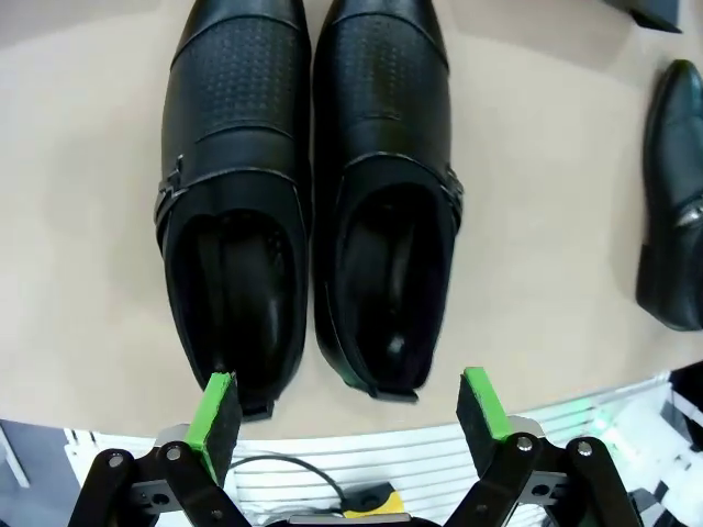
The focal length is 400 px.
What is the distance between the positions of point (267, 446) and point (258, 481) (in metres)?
0.064

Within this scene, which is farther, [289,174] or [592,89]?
[592,89]

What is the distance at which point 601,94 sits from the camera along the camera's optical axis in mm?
278

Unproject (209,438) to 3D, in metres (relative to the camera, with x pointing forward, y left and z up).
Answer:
(0.101, 0.040, -0.048)

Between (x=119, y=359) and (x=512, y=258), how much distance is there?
31.6 centimetres

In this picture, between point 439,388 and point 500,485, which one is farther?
point 439,388

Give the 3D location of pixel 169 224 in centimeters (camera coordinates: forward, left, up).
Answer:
(16.4, 8.1, 2.0)

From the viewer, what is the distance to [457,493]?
0.562 m

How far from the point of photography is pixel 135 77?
0.212 meters

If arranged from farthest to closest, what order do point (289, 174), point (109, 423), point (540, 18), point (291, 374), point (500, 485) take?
point (109, 423) > point (540, 18) > point (291, 374) > point (289, 174) > point (500, 485)

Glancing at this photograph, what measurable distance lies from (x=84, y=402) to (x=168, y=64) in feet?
0.880

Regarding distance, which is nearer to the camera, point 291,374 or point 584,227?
point 291,374

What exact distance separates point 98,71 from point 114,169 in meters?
0.070

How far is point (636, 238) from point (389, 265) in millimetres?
299

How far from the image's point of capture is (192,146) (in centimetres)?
16.6

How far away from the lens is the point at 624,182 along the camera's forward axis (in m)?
0.306

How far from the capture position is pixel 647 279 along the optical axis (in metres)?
0.323

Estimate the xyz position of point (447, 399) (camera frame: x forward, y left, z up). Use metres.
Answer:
(0.325, -0.084, -0.112)

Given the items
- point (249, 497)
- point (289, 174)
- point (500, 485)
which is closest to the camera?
point (500, 485)

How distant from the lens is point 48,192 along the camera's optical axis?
0.218 m

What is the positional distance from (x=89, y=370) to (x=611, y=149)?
47.9 cm

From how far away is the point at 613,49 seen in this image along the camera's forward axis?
0.269 metres

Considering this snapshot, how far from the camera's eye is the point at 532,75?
26.3 cm
